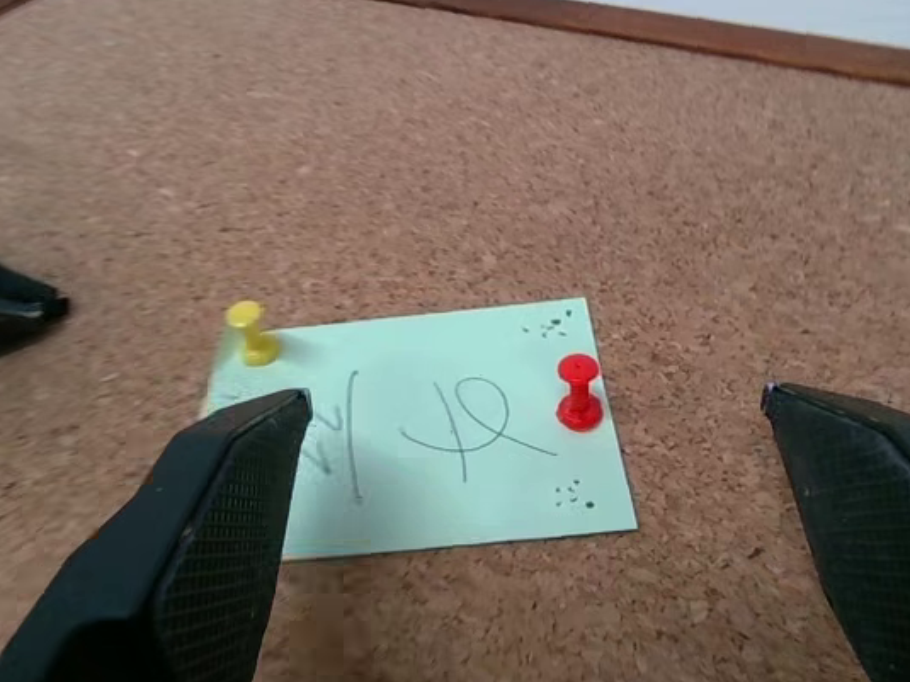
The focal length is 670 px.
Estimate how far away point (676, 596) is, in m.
0.10
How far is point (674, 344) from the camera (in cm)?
12.7
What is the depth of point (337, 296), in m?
0.14
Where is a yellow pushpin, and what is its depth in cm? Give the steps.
Location: (244, 315)
Edges: (239, 301), (266, 362)
Apparent size = sqrt((266 - 239)^2 + (362 - 301)^2) = 67 px
True size ≈ 1.3 cm
Distance = focal length * true size / apparent size = 670 * 1.3 / 67 = 13.0 cm
